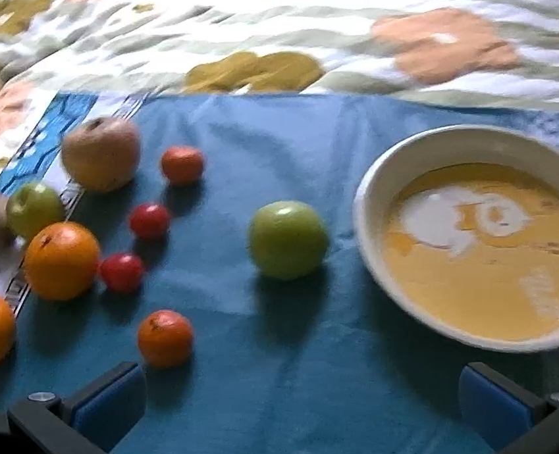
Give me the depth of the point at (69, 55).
about 1046 mm
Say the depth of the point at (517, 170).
about 370 mm
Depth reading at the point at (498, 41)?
about 846 mm
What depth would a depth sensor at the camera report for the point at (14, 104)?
about 956 mm
